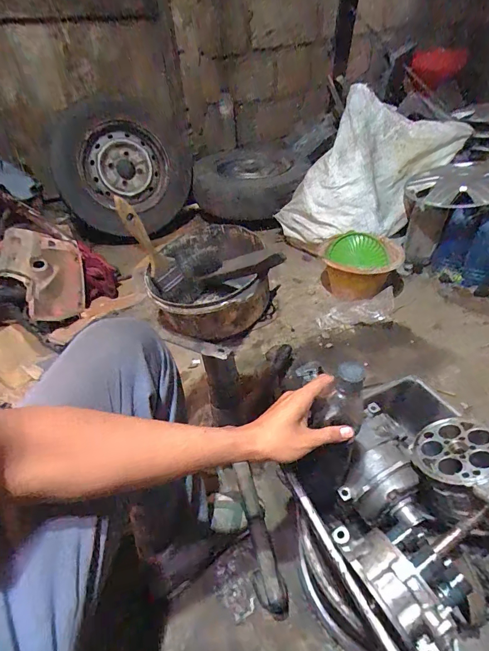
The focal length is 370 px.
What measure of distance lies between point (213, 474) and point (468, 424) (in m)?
0.514

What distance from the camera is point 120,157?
4.737ft

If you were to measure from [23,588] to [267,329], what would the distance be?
2.994 ft

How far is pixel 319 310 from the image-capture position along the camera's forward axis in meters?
1.220

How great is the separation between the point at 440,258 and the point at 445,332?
1.062 ft

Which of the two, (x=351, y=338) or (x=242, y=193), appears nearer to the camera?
(x=351, y=338)

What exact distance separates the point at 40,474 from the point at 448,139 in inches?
60.44

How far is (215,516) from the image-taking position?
0.715 meters

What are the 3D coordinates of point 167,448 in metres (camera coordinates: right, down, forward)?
(-0.081, 0.129, 0.389)

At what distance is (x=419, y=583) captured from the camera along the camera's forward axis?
0.369 m

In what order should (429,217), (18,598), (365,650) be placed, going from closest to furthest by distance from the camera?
(18,598), (365,650), (429,217)

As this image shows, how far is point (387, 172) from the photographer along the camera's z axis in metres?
1.284

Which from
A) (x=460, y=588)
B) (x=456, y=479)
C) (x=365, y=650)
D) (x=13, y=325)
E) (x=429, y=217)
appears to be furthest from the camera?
(x=429, y=217)

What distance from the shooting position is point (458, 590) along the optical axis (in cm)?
38.8

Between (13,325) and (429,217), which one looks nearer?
(13,325)

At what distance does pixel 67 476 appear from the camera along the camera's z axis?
33.9 centimetres

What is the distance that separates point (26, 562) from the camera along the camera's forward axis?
352 mm

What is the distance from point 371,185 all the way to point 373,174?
0.039 metres

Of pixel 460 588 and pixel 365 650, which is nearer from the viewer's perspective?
pixel 460 588

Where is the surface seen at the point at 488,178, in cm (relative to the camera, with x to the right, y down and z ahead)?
(77.0, -46.4, 116.5)

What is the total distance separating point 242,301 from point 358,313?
0.733 metres

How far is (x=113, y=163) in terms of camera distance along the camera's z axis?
56.33 inches

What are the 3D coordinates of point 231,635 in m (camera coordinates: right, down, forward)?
(-0.022, 0.515, 0.614)
